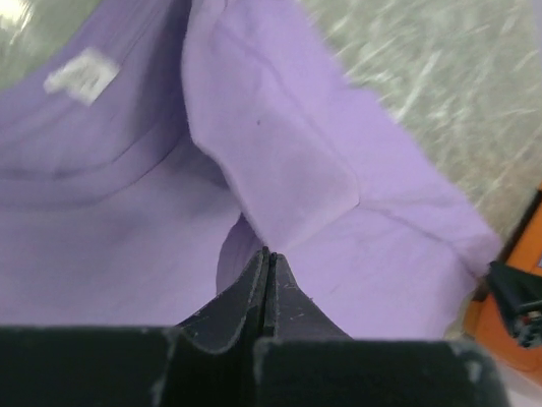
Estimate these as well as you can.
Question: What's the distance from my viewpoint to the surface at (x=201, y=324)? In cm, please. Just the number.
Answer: 8.0

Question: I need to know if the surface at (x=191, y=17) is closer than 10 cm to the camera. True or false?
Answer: false

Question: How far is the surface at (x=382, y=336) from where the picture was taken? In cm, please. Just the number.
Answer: 51.8

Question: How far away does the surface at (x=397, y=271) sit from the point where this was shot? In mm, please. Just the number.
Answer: 487

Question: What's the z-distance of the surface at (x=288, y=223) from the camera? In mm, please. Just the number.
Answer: 247

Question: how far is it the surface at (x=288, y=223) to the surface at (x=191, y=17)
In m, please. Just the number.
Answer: 0.135

